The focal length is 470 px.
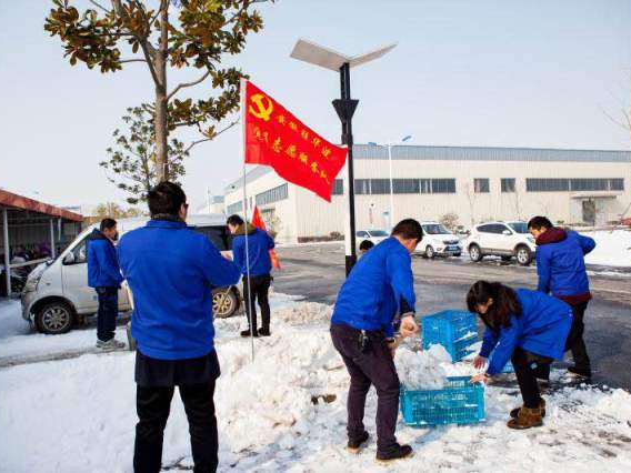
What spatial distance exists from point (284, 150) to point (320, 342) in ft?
8.05

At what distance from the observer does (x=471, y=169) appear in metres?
57.9

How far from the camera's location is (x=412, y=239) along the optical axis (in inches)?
142

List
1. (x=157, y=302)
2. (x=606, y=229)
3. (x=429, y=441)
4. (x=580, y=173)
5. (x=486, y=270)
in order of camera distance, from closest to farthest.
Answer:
1. (x=157, y=302)
2. (x=429, y=441)
3. (x=486, y=270)
4. (x=606, y=229)
5. (x=580, y=173)

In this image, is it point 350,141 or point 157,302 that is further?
point 350,141

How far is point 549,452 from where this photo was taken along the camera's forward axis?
3.56 metres

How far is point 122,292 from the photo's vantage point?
9.33 meters

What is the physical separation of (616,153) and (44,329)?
249 feet

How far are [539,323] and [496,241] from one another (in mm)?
17955

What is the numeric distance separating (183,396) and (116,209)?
184ft

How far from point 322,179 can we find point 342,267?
1554 centimetres

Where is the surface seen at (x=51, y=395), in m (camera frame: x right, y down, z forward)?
(-2.72, 1.64, 4.76)

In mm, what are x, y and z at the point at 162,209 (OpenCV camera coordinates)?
(-951, -169, 2887)

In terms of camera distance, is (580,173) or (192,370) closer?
(192,370)

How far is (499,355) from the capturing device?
153 inches

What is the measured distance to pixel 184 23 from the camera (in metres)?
6.66

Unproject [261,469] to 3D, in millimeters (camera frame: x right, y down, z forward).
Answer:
(-411, 1776, 3548)

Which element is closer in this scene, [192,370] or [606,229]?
[192,370]

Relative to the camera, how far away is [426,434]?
13.1 feet

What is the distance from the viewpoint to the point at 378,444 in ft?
11.5

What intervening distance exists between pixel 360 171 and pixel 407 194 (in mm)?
6231

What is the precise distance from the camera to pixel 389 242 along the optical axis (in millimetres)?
3542

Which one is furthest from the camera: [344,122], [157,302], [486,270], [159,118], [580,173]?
[580,173]
